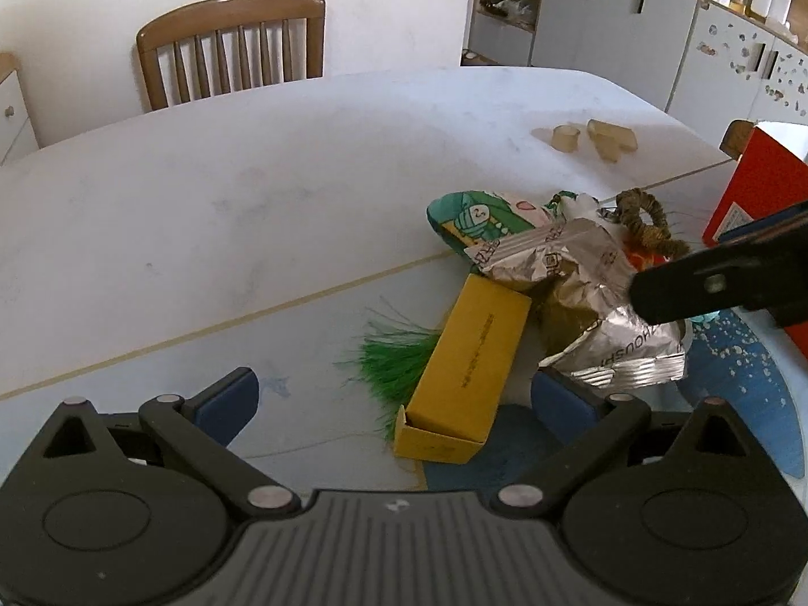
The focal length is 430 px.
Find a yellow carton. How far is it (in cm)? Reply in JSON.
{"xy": [446, 420], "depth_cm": 13.8}
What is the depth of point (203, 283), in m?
0.215
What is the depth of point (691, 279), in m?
0.105
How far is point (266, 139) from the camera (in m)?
0.329
